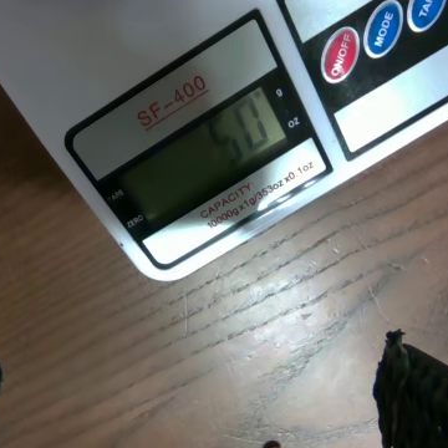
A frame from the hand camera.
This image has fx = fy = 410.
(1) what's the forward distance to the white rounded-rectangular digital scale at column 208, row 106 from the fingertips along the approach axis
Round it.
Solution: Roughly 6 centimetres ahead of the tips.
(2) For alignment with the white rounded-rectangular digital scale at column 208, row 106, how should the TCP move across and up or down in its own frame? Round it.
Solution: Move the gripper 1 centimetre right and 5 centimetres up.
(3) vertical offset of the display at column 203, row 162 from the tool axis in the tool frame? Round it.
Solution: The up/down offset of the display at column 203, row 162 from the tool axis, in the gripper's frame, is 3 centimetres up.
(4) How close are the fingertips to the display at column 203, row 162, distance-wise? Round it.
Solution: Estimated at 6 centimetres.
